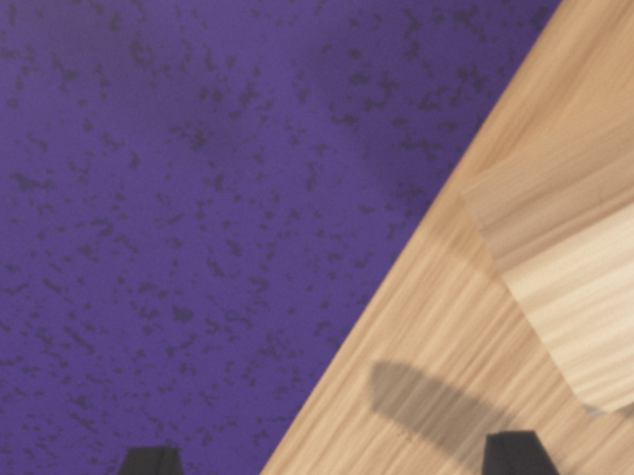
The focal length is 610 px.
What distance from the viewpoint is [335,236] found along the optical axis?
0.126m

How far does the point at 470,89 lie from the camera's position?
0.367 feet

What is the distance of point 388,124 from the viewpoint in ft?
0.377

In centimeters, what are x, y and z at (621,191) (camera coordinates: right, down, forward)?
(4.5, -0.7, 8.8)

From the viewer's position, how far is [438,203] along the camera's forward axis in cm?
12.2

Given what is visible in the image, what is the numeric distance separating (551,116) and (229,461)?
0.114 meters

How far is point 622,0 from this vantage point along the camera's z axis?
10.4 centimetres

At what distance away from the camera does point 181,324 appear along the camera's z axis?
13.7 cm

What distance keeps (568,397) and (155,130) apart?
0.113 meters

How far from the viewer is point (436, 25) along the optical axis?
107 mm

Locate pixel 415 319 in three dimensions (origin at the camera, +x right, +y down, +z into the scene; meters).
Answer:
(0.022, 0.018, 0.135)

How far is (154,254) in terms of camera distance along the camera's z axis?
129 millimetres

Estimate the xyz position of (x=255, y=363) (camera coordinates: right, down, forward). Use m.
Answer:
(-0.014, 0.030, 0.142)

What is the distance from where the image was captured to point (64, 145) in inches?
4.64
